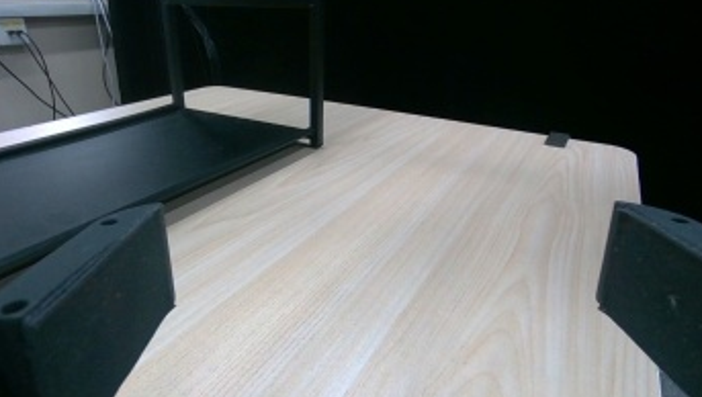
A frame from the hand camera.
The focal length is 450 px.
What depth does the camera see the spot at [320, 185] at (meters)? About 0.339 m.
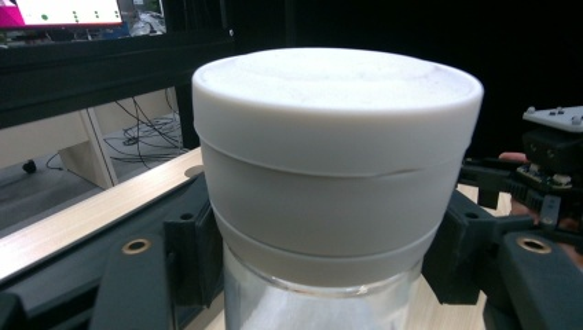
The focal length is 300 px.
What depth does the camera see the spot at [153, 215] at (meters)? About 0.418 m.
